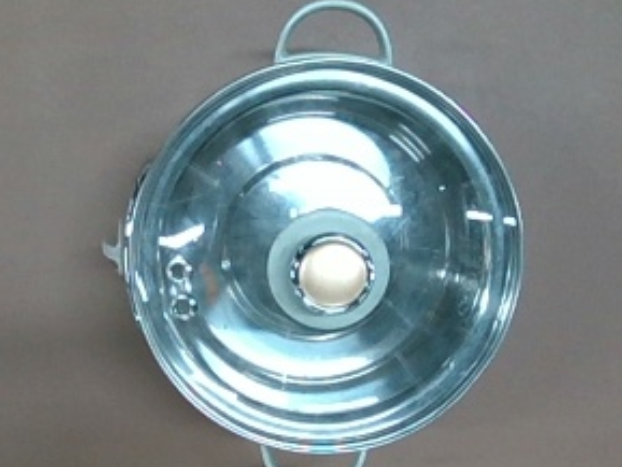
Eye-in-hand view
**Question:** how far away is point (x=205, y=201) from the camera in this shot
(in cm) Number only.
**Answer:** 56.8

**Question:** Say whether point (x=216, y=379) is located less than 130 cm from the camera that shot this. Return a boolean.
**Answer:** True

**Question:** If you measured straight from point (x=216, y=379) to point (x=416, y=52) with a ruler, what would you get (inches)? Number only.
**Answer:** 11.2

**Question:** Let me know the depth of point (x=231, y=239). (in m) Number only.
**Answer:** 0.582

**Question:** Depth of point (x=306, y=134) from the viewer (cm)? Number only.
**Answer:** 58.4

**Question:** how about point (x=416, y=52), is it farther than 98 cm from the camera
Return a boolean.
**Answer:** False

